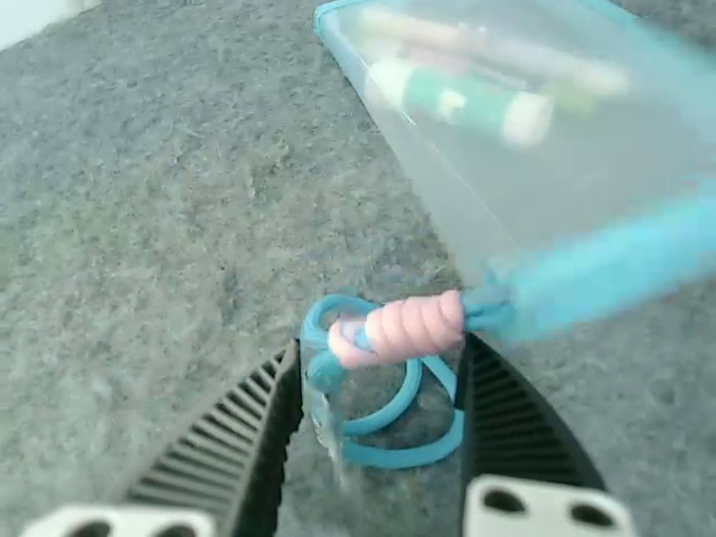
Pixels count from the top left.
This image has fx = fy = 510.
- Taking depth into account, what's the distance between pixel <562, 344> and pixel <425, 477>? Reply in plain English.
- It's about 62 mm.
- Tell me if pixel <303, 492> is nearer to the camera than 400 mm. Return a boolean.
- true
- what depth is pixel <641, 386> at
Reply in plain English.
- I'd estimate 162 mm.
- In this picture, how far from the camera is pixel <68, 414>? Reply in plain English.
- Roughly 187 mm from the viewpoint.
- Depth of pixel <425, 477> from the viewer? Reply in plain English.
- 158 mm.
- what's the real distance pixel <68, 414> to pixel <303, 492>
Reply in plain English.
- ~94 mm
